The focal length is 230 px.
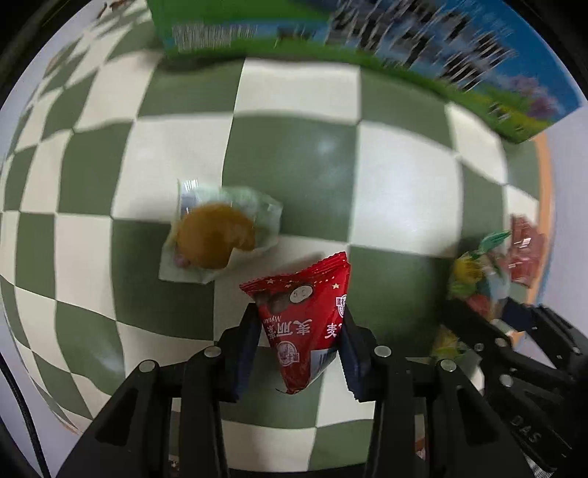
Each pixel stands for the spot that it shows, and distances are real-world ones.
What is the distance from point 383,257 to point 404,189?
0.041m

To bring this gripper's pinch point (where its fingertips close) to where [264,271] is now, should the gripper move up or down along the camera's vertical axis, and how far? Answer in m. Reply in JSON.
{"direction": "up", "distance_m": 0.023}

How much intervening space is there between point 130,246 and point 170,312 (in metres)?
0.050

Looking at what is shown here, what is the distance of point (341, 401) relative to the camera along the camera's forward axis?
0.125 metres

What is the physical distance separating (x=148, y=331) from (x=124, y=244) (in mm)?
59

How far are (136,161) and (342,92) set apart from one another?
0.138 m

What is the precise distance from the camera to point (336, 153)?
0.114 meters

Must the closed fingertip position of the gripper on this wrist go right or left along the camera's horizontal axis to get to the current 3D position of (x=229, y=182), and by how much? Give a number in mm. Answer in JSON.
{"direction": "left", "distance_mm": 36}

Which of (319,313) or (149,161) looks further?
(149,161)

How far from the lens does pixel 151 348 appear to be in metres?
0.118

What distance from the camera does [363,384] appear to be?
6.1cm

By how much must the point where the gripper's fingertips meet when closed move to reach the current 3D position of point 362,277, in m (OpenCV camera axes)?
(0.037, -0.020, -0.012)

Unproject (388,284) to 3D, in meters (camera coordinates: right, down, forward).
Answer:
(0.052, 0.019, 0.119)

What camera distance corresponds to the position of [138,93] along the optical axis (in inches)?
4.21

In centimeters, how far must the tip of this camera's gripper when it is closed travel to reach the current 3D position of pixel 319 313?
4.5

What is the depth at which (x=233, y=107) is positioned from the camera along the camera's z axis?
11.1cm

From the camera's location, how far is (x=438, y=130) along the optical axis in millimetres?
117

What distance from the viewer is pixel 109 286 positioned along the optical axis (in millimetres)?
115

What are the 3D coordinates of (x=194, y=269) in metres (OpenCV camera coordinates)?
(-0.057, 0.011, 0.119)

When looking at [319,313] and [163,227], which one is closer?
[319,313]

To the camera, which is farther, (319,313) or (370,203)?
(370,203)

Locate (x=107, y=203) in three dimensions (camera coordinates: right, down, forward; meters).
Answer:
(-0.128, -0.032, 0.111)

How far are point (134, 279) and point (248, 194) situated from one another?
9.2cm

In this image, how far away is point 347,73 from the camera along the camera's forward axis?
111 mm

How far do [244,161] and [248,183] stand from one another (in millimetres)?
13
